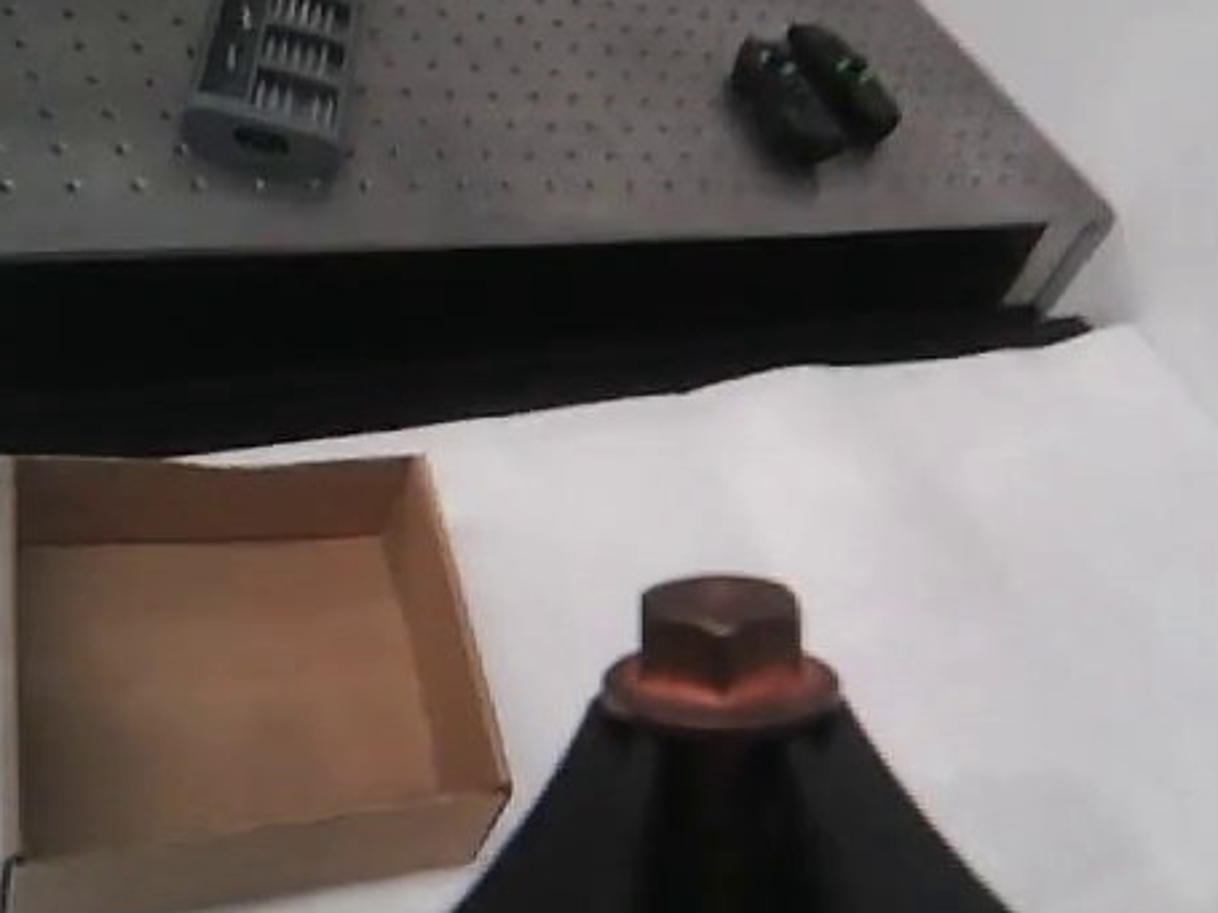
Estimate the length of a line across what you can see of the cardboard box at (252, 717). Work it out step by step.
Actual size ≈ 15.5 cm
Opposite edges: (251, 470), (254, 898)
Apparent size = √((254 - 251)² + (898 - 470)²) = 428 px
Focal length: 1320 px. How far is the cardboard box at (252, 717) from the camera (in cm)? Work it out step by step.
Depth = focal length · actual size / apparent size = 1320 · 15.5 / 428 = 47.8 cm
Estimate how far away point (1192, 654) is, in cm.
70.9
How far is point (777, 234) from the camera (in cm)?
73.0
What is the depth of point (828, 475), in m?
0.697
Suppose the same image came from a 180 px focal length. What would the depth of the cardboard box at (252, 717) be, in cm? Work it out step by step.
Depth = focal length · actual size / apparent size = 180 · 15.5 / 428 = 6.5 cm
